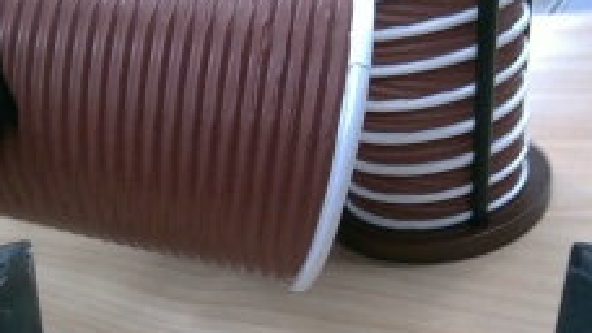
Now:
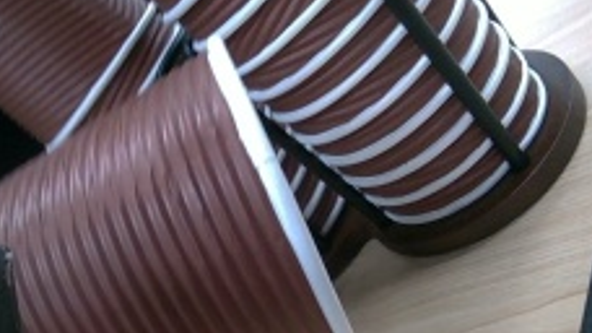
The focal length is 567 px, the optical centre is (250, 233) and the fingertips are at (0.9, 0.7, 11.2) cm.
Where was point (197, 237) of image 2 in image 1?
[261, 94]
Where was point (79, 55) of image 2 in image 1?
out of view
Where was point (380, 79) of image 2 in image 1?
[427, 82]
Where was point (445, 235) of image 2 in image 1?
[387, 244]
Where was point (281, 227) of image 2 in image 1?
[336, 131]
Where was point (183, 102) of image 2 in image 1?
out of view
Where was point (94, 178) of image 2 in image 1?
out of view
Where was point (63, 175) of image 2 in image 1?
out of view
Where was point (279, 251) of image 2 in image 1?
[321, 149]
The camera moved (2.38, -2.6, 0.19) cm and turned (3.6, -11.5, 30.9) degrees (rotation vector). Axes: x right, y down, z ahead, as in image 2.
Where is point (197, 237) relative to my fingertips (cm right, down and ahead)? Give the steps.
Same point in image 1: (261, 94)
Lens distortion: small
Corrected for the turn = (261, 94) rotated by (-3.6, 11.5, -30.9) degrees = (306, 112)
Shift in y = 112 - 237 = -125 px
Pixels from centre = 112 - 233 = -121 px
Depth = (focal length * move down - pixels from centre * move ahead) / shift = (567 * (-2.6) - (-121) * 0.19) / (-125) = (-1474.2 - (-22.99)) / (-125) = -1451.21 / (-125) = 11.6 cm
Right of the camera = (x - centre x) * depth / focal length = (197 - 250) * 11.6 / 567 = -1.1 cm
Down from the camera = (y - centre y) * depth / focal length = (237 - 233) * 11.6 / 567 = 0.1 cm
From the fingertips = (right, down, depth) - fingertips = (-1.1, 0.1, 11.6) - (0.9, 0.7, 11.2) = (-2.0, -0.6, 0.4) cm
Would closing now pinch that exact spot? maybe
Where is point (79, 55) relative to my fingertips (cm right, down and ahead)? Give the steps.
Same point in image 1: out of view, so can't triangulate
Depth by eye ~ 23.5 cm
Right of the camera = (x - centre x) * depth / focal length = (79 - 250) * 23.5 / 567 = -7.1 cm
Down from the camera = (y - centre y) * depth / focal length = (55 - 233) * 23.5 / 567 = -7.4 cm
From the fingertips = (right, down, depth) - fingertips = (-7.1, -7.4, 23.5) - (0.9, 0.7, 11.2) = (-8.0, -8.1, 12.3) cm
Would closing now pinch that exact spot? no
